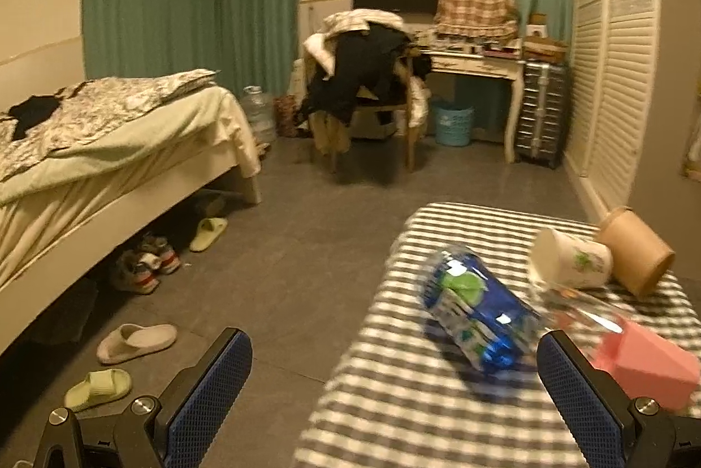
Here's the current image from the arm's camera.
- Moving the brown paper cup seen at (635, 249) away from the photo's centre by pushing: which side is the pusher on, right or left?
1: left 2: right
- 1
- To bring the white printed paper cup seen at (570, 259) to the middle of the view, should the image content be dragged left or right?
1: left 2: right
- 1
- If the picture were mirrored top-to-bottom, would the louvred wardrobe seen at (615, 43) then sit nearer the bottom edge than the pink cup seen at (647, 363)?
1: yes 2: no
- 1
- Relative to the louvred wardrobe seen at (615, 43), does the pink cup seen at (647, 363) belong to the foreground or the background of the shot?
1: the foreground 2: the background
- 1
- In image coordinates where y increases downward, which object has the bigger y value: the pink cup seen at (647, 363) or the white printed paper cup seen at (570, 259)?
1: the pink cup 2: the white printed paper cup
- 1
